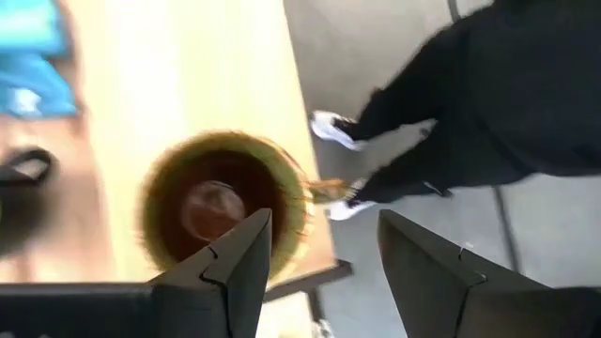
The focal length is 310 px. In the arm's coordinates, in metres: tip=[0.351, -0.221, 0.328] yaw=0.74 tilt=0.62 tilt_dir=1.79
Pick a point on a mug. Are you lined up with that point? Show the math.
Mug: pixel (223, 208)
Spot straight below the gripper: (228, 225)
Offset right in the image ≈ -0.023 m
Offset up in the image ≈ 0.015 m
Image right, in the arm's axes = (cos(yaw), sin(yaw)) = (cos(0.74), sin(0.74)) = (0.738, 0.674)
Image up, in the arm's axes = (-sin(yaw), cos(yaw)) = (-0.674, 0.738)
Move = offset right · image right + offset up · image up = -0.023 · (0.738, 0.674) + 0.015 · (-0.674, 0.738) = (-0.027, -0.004) m
New position = tip + move = (0.351, -0.221) + (-0.027, -0.004) = (0.324, -0.225) m
Length of the move = √((-0.027)² + (-0.004)²) = 0.027 m
Lined up (within 0.02 m)? 0.027 ≥ 0.02, so no
